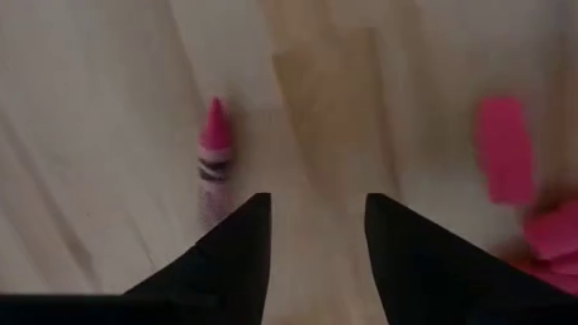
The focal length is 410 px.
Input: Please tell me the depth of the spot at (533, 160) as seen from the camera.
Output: That's 9.3 centimetres.
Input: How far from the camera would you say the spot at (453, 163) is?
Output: 10.4 centimetres or so.
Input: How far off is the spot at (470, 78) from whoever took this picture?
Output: The depth is 9.4 centimetres.
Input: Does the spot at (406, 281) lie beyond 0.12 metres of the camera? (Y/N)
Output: N
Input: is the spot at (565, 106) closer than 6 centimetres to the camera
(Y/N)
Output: N
